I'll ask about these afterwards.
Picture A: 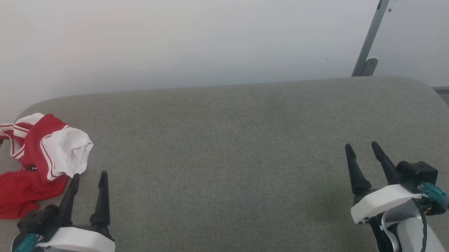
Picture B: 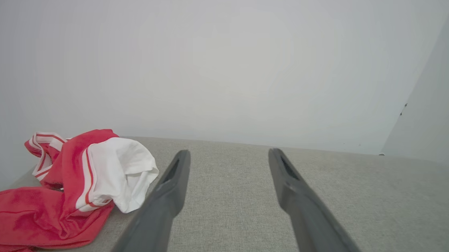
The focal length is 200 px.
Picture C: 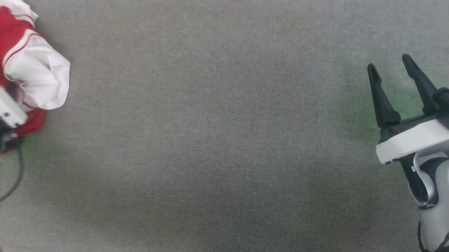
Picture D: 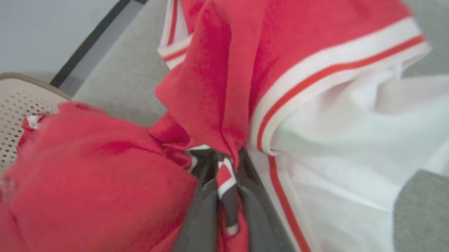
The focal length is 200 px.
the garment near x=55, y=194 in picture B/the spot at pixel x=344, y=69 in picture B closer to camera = The garment near x=55, y=194 in picture B
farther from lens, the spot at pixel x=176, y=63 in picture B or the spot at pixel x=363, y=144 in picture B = The spot at pixel x=363, y=144 in picture B
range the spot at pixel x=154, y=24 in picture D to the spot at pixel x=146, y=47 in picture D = 25 mm
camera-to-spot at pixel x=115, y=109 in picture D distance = 137 mm
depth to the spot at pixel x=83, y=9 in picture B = 455 mm
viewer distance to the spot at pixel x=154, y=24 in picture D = 162 mm
